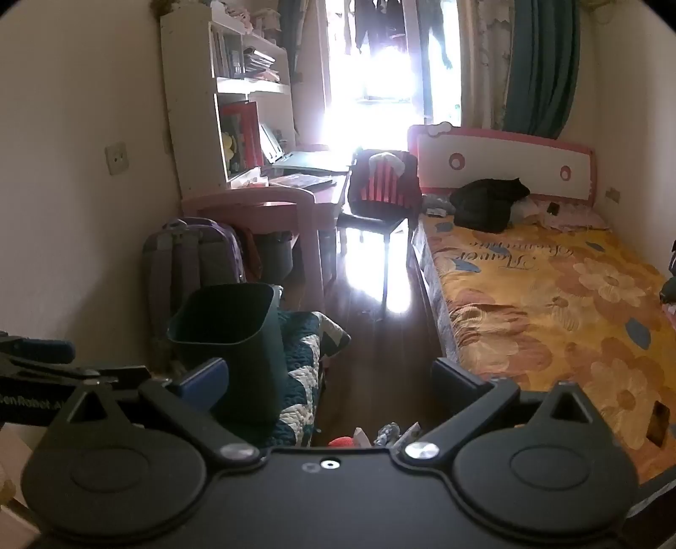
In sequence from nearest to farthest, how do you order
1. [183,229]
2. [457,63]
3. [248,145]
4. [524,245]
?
1. [183,229]
2. [248,145]
3. [524,245]
4. [457,63]

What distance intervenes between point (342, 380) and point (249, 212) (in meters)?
0.799

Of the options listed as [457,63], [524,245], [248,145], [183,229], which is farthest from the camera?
[457,63]

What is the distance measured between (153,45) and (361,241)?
1.839 meters

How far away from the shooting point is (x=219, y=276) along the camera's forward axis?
2.799ft

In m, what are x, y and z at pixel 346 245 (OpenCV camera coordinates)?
(0.115, -0.318, 2.347)

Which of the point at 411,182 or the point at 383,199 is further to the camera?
the point at 383,199

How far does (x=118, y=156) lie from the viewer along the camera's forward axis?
0.717m

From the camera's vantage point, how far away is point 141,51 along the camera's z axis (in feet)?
2.225

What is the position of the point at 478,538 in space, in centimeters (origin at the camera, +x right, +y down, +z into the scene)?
(2.3, 3.9, 3.3)

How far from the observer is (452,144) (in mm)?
1821

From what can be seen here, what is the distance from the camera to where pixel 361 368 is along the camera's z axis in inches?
54.72

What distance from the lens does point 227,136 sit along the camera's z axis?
105.8 centimetres

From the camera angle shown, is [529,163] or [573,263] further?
[529,163]

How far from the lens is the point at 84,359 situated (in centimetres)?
61.9

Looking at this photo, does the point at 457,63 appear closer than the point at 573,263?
No

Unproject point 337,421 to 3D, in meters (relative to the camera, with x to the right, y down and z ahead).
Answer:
(0.024, 0.521, 1.156)

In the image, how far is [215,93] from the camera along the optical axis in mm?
859

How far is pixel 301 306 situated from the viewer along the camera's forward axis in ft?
5.932

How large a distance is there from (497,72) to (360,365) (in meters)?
2.078

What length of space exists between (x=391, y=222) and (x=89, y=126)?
4.911ft

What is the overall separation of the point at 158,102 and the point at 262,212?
578 mm

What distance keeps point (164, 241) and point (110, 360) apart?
382 mm
